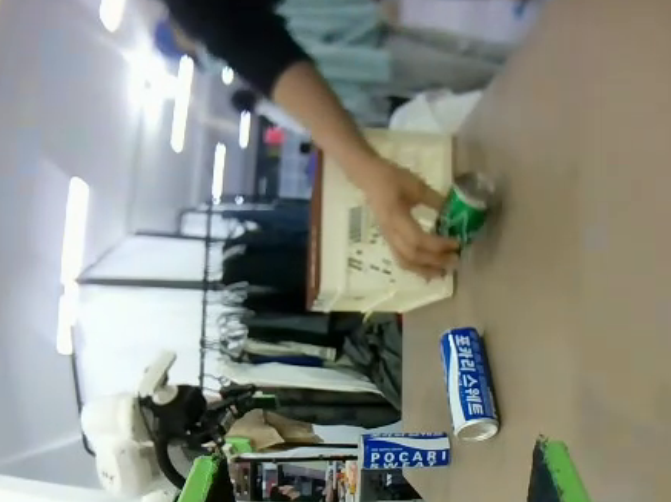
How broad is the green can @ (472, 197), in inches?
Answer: ~2.1 in.
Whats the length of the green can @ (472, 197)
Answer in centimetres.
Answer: ~8.2 cm.
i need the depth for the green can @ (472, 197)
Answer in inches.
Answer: ~24.9 in.
